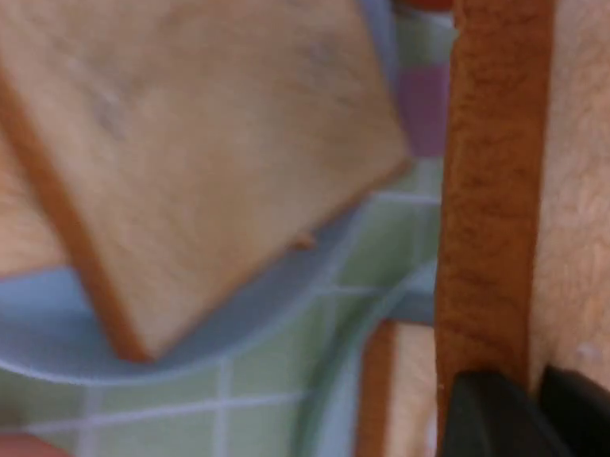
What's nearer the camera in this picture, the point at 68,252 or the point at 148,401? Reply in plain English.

The point at 68,252, it seems.

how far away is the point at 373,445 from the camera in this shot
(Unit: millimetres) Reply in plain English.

Roughly 274 mm from the viewpoint.

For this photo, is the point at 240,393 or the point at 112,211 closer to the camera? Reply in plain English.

The point at 112,211, by the look of it.

